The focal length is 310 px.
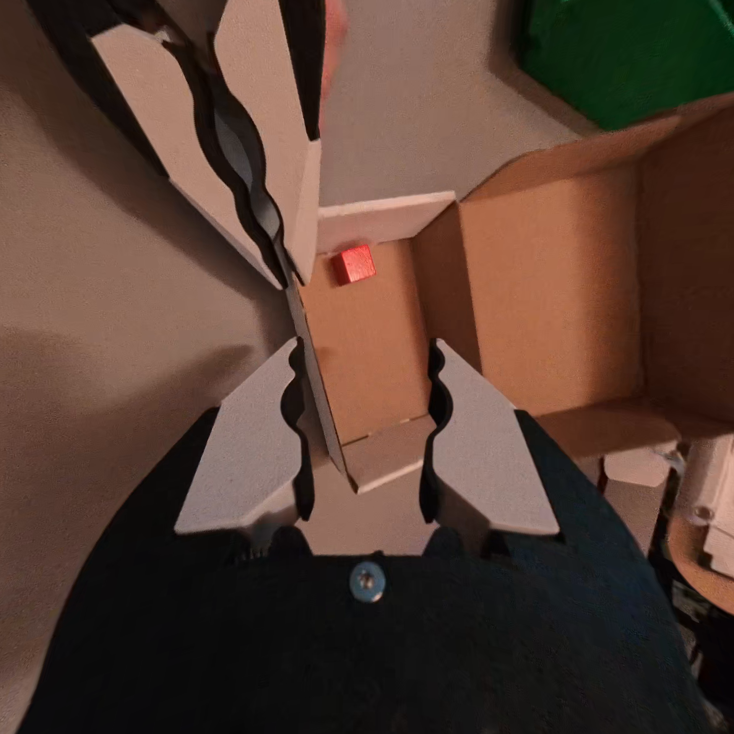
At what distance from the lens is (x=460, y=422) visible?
86 millimetres

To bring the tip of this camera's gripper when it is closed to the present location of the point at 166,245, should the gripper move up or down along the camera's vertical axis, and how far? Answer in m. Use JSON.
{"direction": "up", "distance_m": 0.054}

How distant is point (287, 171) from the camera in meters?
0.12

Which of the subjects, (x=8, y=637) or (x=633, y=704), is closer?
(x=633, y=704)

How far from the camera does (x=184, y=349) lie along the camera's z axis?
184mm

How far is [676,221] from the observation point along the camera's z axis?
0.534 ft

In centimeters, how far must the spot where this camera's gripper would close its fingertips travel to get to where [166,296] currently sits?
12.0

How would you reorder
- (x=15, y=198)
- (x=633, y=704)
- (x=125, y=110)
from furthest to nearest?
(x=15, y=198) > (x=125, y=110) > (x=633, y=704)

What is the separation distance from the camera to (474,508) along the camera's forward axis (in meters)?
0.06

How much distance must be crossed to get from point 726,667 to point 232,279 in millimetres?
2471

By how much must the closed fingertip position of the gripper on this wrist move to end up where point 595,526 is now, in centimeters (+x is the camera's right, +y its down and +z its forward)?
(4.6, 4.6, -9.1)

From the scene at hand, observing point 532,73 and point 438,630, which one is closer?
point 438,630

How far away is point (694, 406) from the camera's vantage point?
0.573ft

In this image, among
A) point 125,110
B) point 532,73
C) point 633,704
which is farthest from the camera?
point 532,73

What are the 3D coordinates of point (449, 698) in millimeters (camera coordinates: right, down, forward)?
(10, 42, 39)

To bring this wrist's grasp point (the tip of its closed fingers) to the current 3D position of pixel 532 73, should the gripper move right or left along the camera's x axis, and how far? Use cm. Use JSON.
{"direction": "right", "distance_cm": 14.0}

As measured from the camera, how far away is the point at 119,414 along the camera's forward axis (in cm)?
17.4

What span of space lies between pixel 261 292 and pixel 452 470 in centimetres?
16.9

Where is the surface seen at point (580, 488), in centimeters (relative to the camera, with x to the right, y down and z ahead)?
(4.8, 2.7, 6.9)

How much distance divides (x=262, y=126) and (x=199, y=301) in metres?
0.10

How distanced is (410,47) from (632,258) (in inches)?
8.22

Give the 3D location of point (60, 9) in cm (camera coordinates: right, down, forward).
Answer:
(-9.6, -11.2, 9.7)

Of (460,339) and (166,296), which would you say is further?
(460,339)

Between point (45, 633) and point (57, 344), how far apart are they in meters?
0.16

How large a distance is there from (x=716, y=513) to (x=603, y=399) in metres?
0.19

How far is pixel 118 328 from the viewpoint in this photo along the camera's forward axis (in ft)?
0.56

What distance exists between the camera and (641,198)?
0.18 meters
